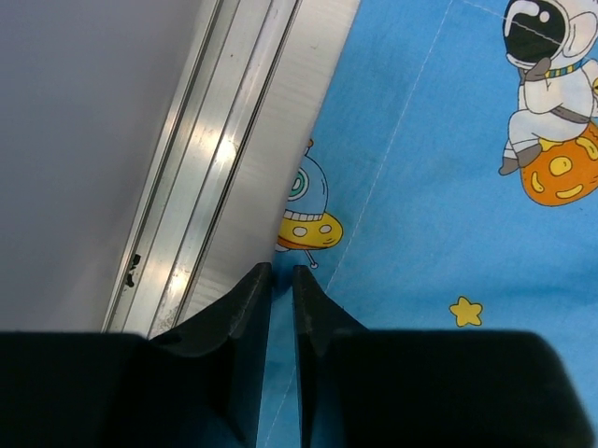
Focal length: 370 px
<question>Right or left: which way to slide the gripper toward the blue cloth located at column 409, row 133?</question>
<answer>The blue cloth located at column 409, row 133? right.</answer>
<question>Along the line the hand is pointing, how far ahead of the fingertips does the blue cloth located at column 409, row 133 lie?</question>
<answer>About 3.5 cm, forward only.</answer>
